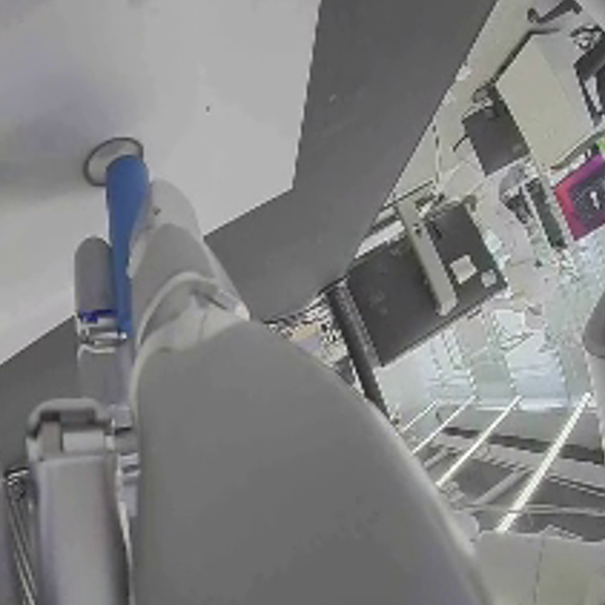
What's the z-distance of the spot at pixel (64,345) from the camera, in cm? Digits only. 24.4
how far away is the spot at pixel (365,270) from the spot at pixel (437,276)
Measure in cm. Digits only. 26.2
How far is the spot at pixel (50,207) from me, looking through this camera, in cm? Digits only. 12.0
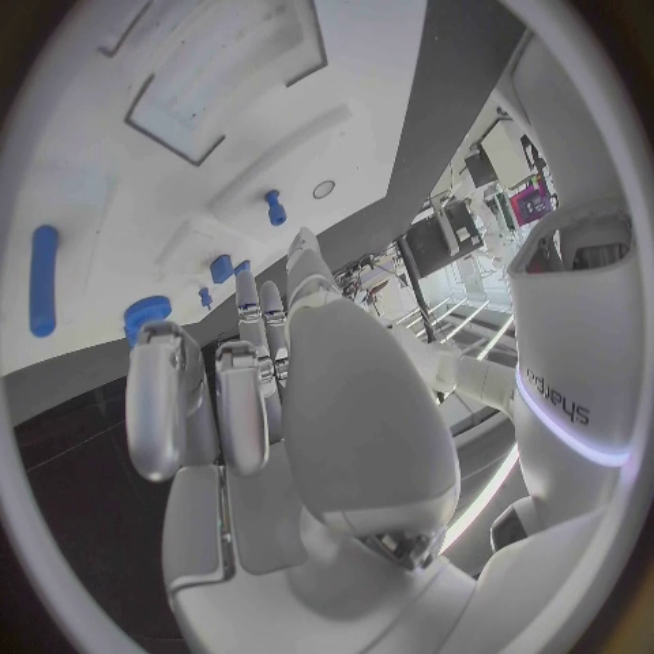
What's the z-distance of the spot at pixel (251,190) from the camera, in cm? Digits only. 11.3
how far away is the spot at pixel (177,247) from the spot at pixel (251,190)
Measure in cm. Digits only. 7.1
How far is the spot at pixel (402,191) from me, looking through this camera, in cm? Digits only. 24.6
